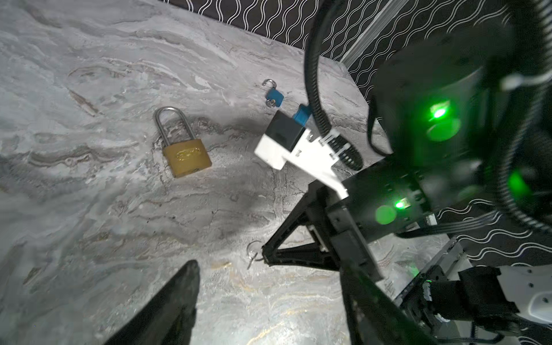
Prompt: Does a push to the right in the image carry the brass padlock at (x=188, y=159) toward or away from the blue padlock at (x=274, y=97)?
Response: toward

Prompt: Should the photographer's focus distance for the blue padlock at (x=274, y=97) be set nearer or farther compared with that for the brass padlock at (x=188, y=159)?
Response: farther

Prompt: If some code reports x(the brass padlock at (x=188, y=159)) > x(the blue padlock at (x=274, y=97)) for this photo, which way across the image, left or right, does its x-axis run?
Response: left

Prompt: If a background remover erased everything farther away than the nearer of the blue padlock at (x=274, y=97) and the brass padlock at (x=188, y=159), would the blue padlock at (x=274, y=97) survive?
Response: no

